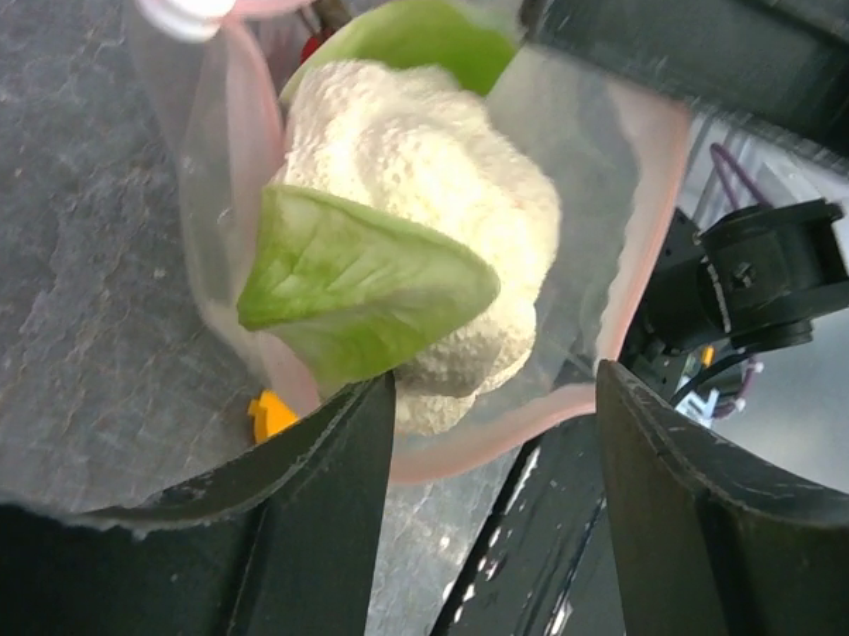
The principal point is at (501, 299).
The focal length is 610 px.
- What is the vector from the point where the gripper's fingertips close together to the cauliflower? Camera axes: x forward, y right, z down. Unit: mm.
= [-10, -22, -53]
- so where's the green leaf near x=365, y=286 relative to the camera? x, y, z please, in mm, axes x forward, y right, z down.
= [128, -28, -3]
